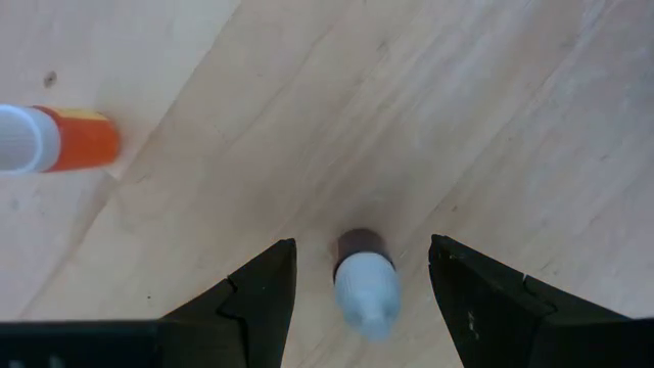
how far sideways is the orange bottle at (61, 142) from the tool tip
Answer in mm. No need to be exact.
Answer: 84 left
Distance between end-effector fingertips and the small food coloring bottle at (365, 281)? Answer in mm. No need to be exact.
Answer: 23
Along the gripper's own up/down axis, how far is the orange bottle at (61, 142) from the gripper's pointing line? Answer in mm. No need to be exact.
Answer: 36 up
